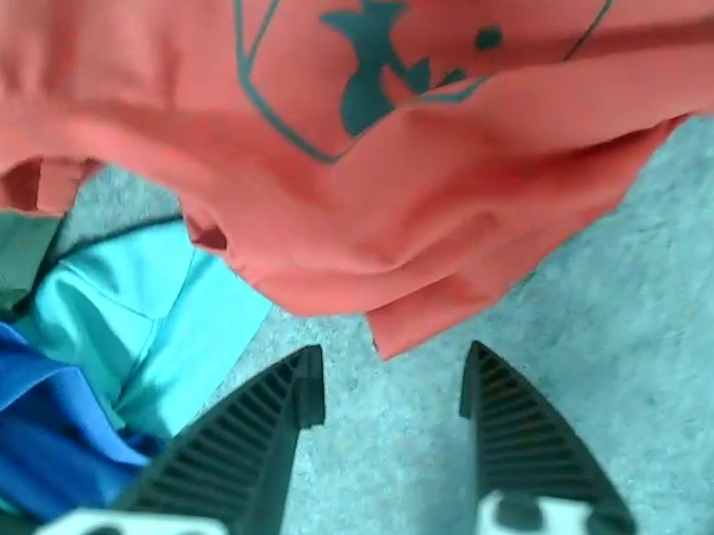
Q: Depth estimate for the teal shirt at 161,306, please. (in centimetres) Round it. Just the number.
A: 23
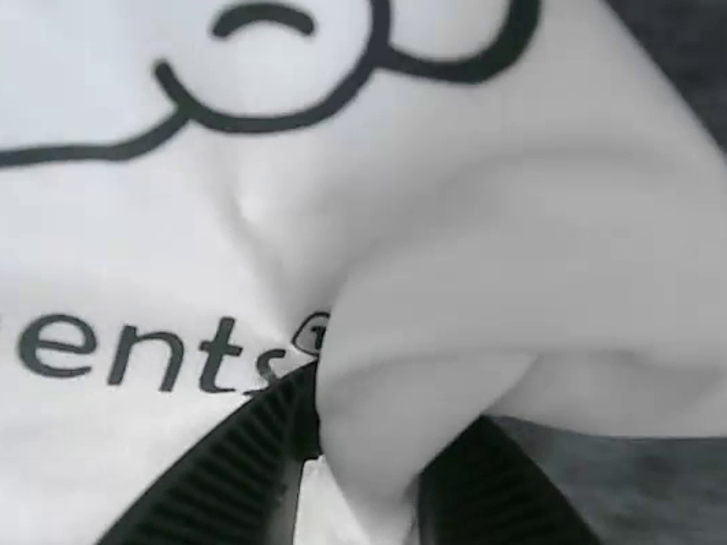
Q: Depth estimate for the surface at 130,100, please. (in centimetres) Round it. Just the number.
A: 12
